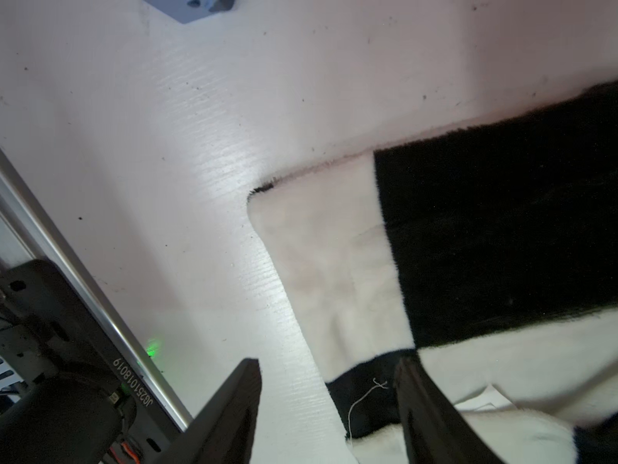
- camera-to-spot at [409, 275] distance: 15 cm
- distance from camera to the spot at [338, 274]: 16 cm
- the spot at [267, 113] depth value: 13 cm
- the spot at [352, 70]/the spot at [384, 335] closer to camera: the spot at [352, 70]
